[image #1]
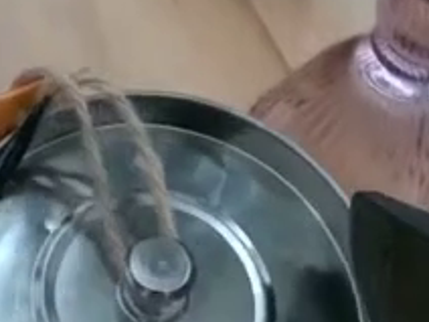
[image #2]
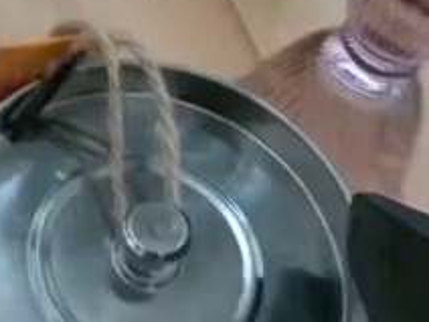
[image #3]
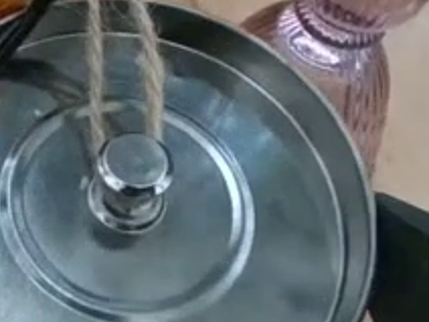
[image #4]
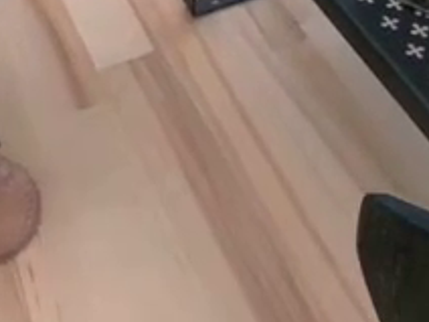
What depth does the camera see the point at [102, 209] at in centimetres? 37.8
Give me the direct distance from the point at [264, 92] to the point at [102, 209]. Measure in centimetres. 12.9
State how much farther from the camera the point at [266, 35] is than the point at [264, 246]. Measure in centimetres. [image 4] 7.8
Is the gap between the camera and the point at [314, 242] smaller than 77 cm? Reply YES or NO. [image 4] YES.
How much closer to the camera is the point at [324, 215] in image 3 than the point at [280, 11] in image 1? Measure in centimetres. 16.9
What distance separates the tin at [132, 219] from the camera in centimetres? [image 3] 10.0
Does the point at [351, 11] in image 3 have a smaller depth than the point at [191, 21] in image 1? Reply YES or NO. YES.
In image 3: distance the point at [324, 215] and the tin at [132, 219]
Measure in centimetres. 3.1
